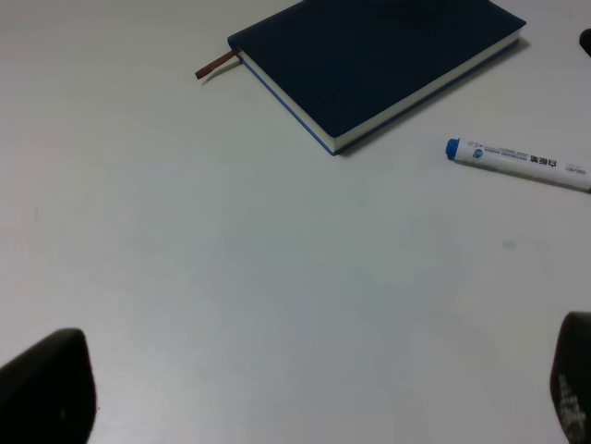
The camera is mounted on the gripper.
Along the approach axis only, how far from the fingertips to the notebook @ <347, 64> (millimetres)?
388 mm
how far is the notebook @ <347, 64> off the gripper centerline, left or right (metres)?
Right: 0.039 m
